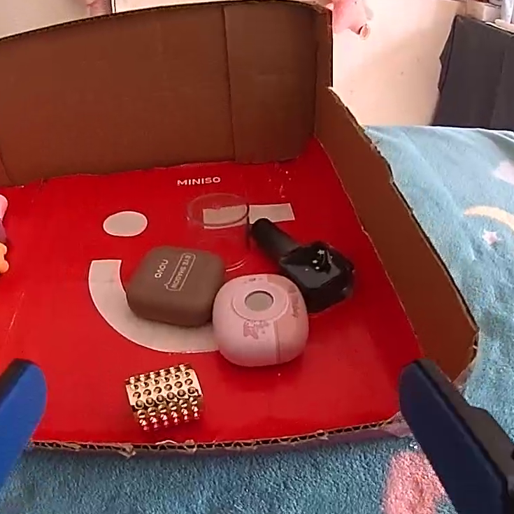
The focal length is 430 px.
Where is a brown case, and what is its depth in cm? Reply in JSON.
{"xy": [174, 284], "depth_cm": 22.5}
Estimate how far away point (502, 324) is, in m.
0.209
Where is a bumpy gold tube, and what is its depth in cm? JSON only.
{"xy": [164, 396], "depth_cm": 16.6}
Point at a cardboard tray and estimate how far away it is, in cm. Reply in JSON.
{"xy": [108, 82], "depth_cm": 31.6}
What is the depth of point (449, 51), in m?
1.252
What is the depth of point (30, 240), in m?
0.292
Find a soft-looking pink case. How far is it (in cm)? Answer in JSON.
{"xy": [261, 322], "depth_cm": 19.2}
